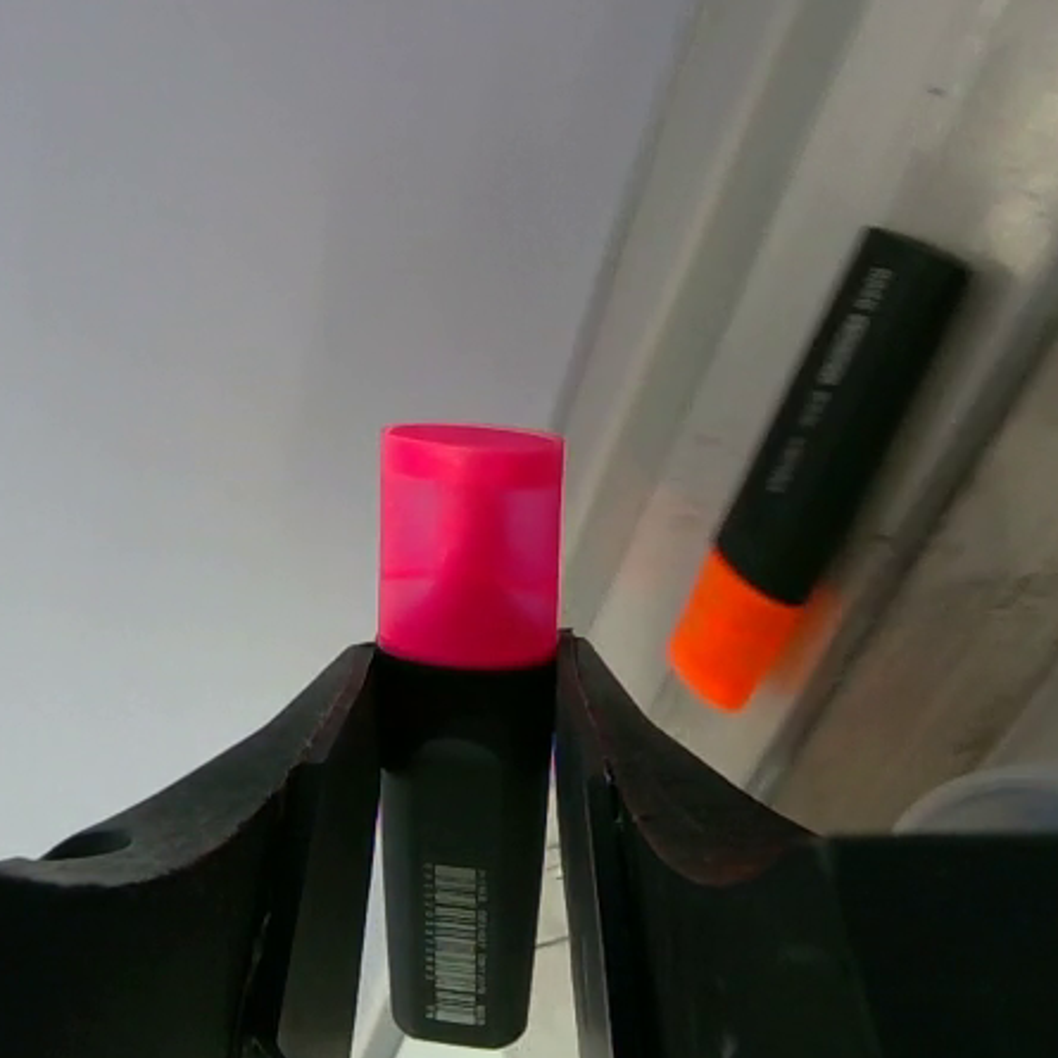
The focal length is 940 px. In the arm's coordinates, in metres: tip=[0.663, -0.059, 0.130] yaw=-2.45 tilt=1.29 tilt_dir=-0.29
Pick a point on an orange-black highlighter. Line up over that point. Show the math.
Orange-black highlighter: at (883, 329)
Spot straight below the gripper: (879, 644)
Error right in the picture: about 0.015 m
Error up in the picture: about 0.060 m
Picture right, in the arm's axes = (cos(yaw), sin(yaw)) = (cos(-2.45), sin(-2.45)) = (-0.770, -0.638)
Picture up, in the arm's axes = (-sin(yaw), cos(yaw)) = (0.638, -0.770)
Move = error right * picture right + error up * picture up = 0.015 * (-0.770, -0.638) + 0.060 * (0.638, -0.770) = (0.027, -0.056) m
Goal = tip + move = (0.663, -0.059) + (0.027, -0.056) = (0.690, -0.115) m
Distance to move = sqrt(0.027^2 + (-0.056)^2) = 0.062 m
Lined up before moving (within 0.02 m)? 0.062 >= 0.02, so no
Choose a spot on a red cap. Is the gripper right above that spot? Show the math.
Red cap: at (469, 550)
Spot straight below the gripper: (879, 644)
Error right in the picture: about 0.020 m (measured parallel to the ground, though from here the point appears left of the landing spot)
Error up in the picture: about 0.017 m
Picture right, in the arm's axes = (cos(yaw), sin(yaw)) = (cos(-2.45), sin(-2.45)) = (-0.770, -0.638)
Picture up, in the arm's axes = (-sin(yaw), cos(yaw)) = (0.638, -0.770)
Move = error right * picture right + error up * picture up = 0.020 * (-0.770, -0.638) + 0.017 * (0.638, -0.770) = (-0.005, -0.026) m
Goal = tip + move = (0.663, -0.059) + (-0.005, -0.026) = (0.658, -0.085) m
Distance to move = sqrt((-0.005)^2 + (-0.026)^2) = 0.026 m
Lined up (within 0.02 m)? 0.026 >= 0.02, so no
